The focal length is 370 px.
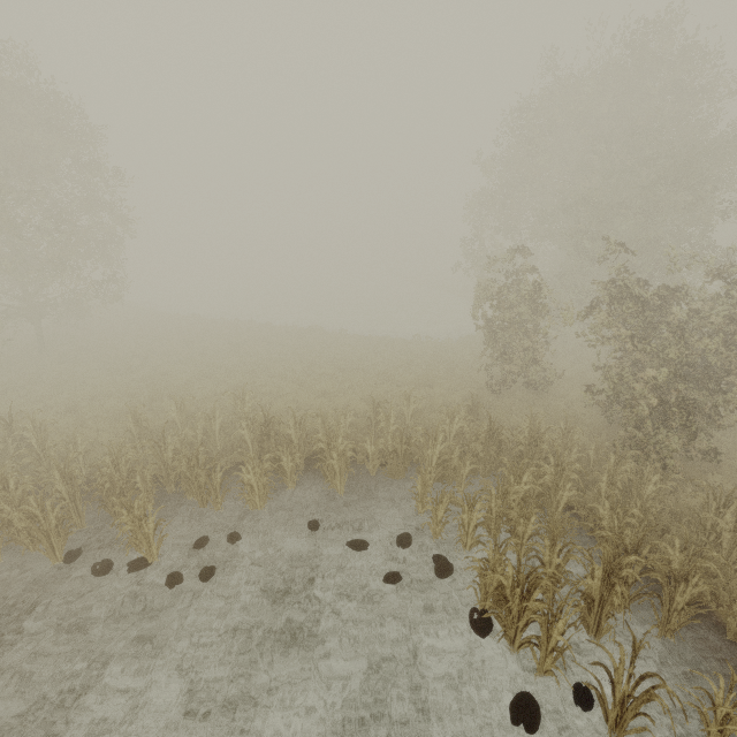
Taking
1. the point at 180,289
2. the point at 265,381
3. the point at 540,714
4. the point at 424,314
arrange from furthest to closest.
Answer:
the point at 180,289 > the point at 424,314 > the point at 265,381 > the point at 540,714

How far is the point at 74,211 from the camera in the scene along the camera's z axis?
19.3 metres

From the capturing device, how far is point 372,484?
1023 centimetres

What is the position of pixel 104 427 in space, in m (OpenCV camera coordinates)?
(-8.99, 2.02, 12.53)

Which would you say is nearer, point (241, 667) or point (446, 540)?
point (241, 667)

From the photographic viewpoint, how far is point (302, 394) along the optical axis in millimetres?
14812

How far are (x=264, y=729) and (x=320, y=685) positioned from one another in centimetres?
91

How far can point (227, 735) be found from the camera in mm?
5129

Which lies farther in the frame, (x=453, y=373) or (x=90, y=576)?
(x=453, y=373)

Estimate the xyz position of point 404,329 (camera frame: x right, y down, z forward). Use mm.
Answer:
(2887, -3070, 29328)

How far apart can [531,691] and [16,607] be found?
908cm

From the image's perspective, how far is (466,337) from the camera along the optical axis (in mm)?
24656

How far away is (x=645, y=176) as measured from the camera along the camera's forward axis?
16422 mm

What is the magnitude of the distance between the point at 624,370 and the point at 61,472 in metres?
14.2

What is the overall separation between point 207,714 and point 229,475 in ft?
19.1

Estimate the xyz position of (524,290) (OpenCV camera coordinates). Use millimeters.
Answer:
(5174, -2577, 12219)

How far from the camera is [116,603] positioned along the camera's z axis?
22.6 ft

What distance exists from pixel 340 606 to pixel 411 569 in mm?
1636

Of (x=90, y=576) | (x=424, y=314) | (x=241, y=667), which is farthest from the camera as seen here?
(x=424, y=314)

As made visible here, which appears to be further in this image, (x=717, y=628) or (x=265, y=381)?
(x=265, y=381)
